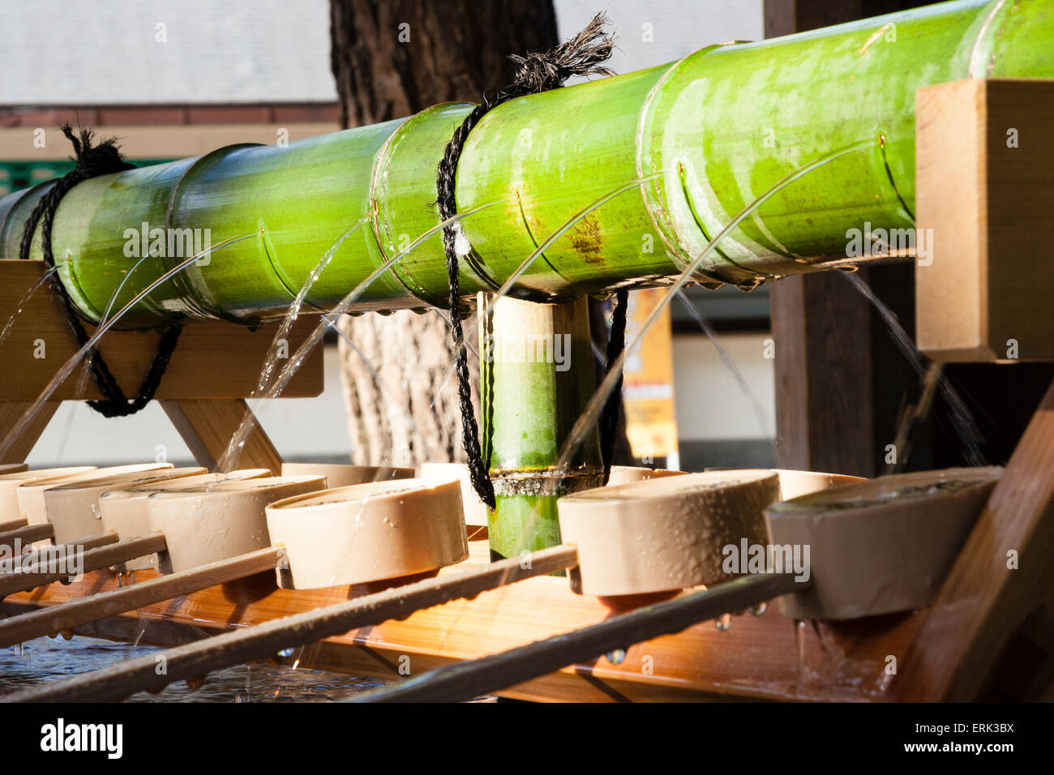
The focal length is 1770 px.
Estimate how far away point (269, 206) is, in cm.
96.0
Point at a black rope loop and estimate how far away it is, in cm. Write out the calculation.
Pixel: (524, 81)
Edges: (473, 486), (600, 14)
Span in the image = sqrt((600 - 473)^2 + (486 - 14)^2) = 489 px
Physical span: about 24.0 cm
Distance = focal length * physical span / span in the image = 1770 * 24.0 / 489 = 86.9 cm
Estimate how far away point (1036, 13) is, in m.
0.66
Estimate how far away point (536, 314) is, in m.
0.88
